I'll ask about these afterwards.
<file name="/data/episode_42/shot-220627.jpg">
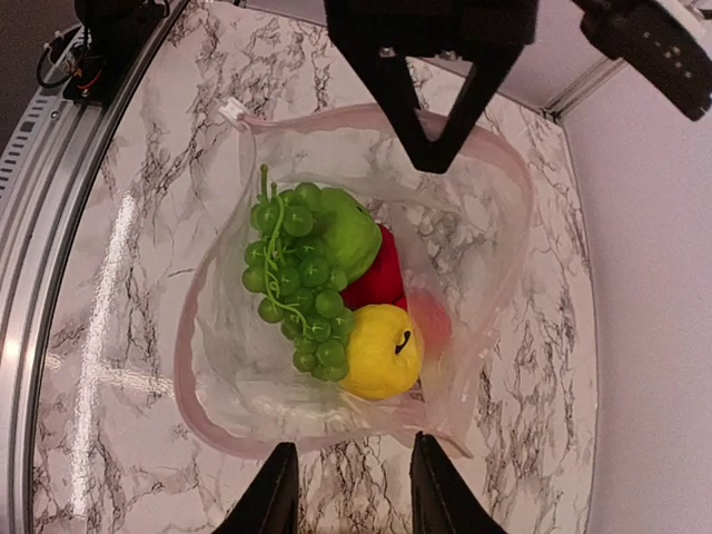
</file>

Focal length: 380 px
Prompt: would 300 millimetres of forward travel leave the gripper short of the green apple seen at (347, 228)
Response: nope

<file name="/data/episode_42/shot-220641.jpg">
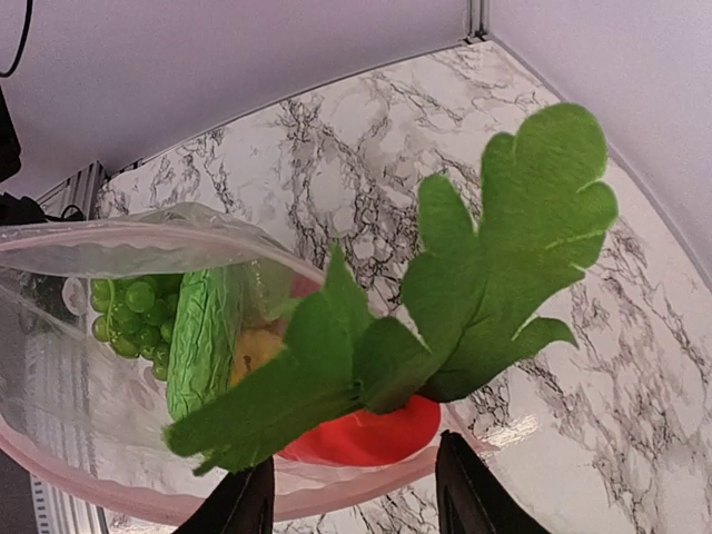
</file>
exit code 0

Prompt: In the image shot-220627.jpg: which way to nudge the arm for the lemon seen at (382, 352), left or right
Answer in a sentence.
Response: I'm going with right.

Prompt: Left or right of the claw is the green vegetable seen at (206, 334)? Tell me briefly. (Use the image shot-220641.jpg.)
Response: My answer: left.

